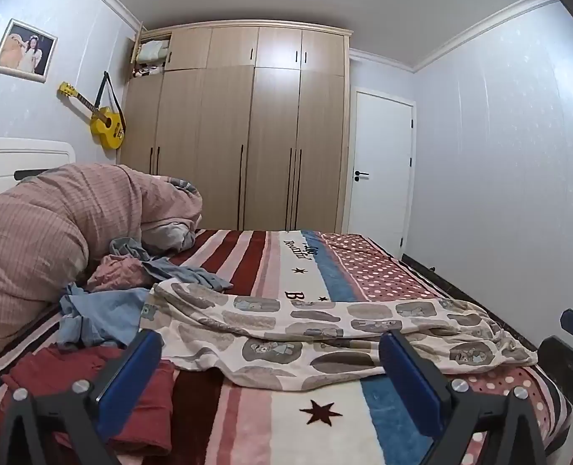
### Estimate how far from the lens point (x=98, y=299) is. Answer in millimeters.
393 mm, roughly.

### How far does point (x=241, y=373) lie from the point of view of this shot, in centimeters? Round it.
It's roughly 34 cm from the lens.

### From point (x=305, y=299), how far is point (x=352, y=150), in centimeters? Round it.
That's roughly 244 cm.

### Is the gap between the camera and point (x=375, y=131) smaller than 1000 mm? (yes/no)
no

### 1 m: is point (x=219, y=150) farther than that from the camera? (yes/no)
yes

